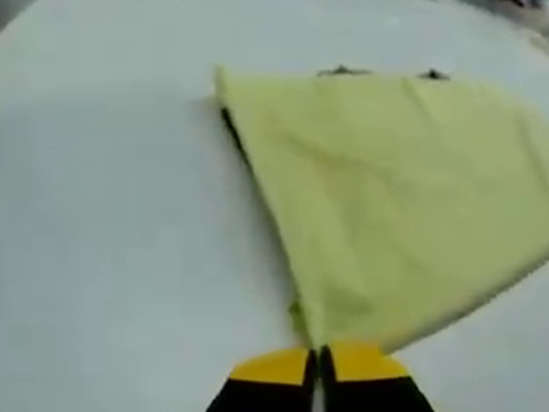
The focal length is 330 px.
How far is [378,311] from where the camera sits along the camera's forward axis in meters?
0.137

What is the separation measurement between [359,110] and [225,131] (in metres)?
0.099

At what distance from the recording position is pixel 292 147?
0.198 metres

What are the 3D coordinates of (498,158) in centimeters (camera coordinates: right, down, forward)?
(18.0, -3.9, 22.3)

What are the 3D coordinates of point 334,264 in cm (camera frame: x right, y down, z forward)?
(2.7, 2.7, 15.0)

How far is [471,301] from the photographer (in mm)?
144

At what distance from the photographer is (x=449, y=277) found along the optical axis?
0.151 meters

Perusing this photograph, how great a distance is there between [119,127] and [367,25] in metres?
0.410

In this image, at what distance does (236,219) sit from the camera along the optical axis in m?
0.171

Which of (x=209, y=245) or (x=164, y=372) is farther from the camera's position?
(x=209, y=245)

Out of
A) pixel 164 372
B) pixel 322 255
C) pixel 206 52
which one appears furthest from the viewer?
pixel 206 52

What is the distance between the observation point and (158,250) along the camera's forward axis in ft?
0.501

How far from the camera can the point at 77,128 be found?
0.205m

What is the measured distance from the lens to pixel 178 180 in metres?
0.184

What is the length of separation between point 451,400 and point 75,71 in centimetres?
37.8

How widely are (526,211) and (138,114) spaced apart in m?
0.292

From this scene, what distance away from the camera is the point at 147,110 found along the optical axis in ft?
0.743

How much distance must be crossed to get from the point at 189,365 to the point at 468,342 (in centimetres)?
13.0

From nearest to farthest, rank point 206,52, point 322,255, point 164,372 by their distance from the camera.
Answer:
point 164,372
point 322,255
point 206,52

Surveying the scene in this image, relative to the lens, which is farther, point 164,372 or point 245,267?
point 245,267

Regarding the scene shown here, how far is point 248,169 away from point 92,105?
5.69 inches

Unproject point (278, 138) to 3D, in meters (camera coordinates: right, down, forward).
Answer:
(0.002, -0.042, 0.203)

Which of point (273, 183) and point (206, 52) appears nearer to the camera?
point (273, 183)
